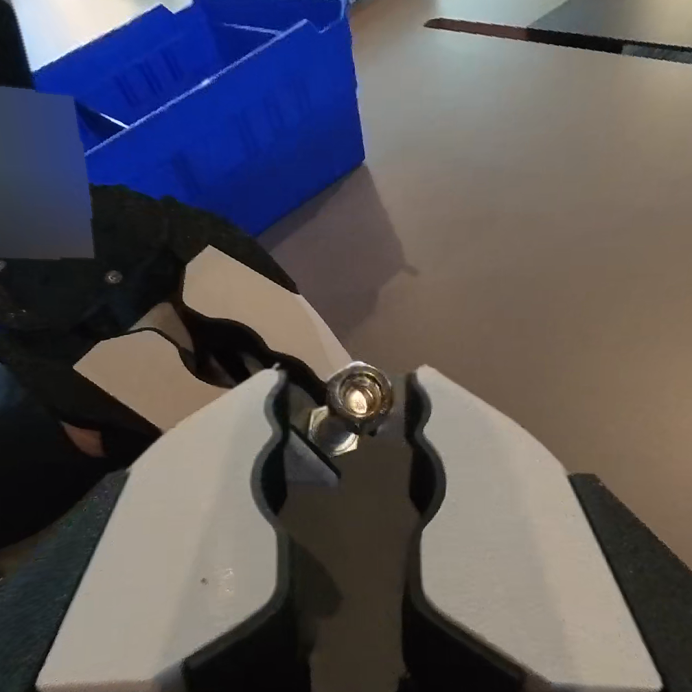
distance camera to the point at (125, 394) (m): 0.175
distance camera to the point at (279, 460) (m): 0.100
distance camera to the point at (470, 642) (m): 0.061
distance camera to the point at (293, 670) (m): 0.186
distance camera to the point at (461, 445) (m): 0.097
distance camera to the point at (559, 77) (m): 0.449
